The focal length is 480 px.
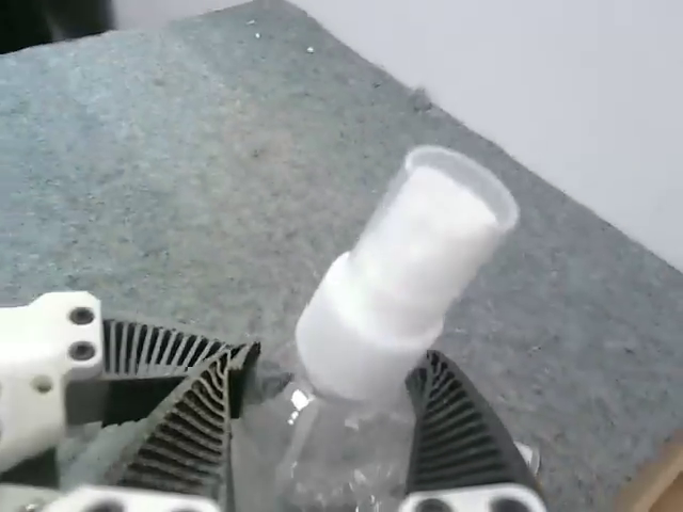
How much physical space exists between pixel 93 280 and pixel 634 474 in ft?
1.162

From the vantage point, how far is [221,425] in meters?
0.096

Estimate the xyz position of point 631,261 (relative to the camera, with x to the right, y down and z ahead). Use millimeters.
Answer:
(226, 4, 391)

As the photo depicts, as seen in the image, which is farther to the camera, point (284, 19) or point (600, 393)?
point (284, 19)

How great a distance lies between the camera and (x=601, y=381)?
32.0 centimetres

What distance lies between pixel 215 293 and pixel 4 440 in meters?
0.214

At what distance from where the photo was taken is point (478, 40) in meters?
0.434

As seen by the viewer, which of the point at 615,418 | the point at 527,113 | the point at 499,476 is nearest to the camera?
the point at 499,476

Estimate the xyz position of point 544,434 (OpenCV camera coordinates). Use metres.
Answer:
(0.117, 0.108, 0.293)

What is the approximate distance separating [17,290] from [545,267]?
366 mm

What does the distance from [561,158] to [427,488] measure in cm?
40.1

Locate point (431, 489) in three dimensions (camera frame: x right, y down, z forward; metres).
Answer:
(0.014, 0.041, 0.084)

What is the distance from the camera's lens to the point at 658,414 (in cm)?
31.2

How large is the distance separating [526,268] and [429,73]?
23.0cm

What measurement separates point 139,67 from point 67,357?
1.327 feet

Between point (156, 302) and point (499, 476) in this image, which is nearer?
point (499, 476)

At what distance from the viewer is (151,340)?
0.485 ft

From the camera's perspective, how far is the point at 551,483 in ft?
0.904

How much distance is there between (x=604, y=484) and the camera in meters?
0.279

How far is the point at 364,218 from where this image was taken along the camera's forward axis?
37.9 centimetres

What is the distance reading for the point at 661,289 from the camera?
14.89 inches

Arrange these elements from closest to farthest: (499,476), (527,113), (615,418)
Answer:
(499,476) → (615,418) → (527,113)

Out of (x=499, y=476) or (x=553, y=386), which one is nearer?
(x=499, y=476)
